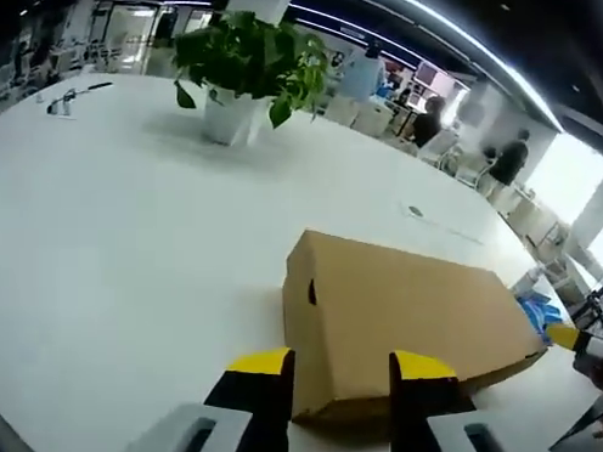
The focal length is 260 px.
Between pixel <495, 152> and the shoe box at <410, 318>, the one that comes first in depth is the shoe box at <410, 318>.
